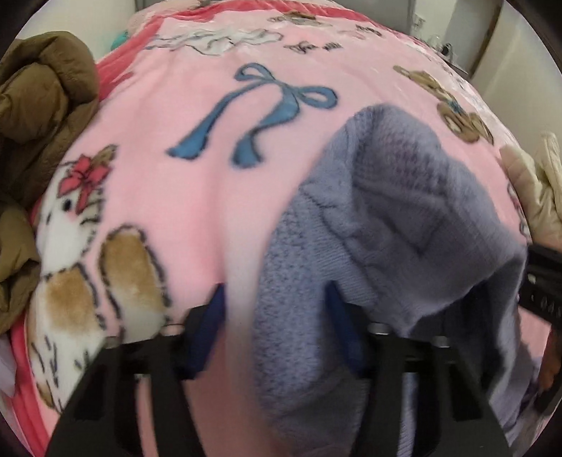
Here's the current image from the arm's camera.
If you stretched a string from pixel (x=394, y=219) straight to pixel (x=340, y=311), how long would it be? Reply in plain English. roughly 5.2 cm
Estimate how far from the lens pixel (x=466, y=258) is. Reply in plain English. I'd estimate 6.8 cm.
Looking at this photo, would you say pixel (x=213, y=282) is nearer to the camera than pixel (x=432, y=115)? yes
